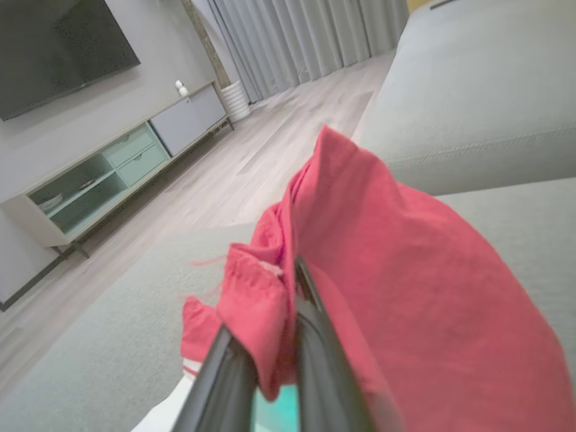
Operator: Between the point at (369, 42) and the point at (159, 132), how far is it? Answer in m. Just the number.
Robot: 2.4
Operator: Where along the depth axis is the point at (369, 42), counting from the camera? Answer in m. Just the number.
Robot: 3.3
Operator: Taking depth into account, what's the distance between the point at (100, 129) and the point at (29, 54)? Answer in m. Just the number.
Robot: 0.6
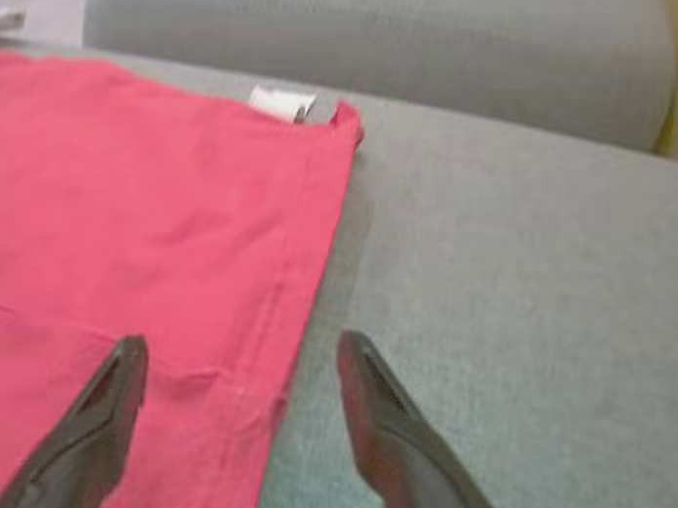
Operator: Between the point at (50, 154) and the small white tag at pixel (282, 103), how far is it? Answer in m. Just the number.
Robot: 0.1
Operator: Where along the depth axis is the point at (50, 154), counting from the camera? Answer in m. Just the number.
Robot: 0.2
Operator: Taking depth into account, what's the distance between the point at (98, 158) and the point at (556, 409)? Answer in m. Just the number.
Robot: 0.2
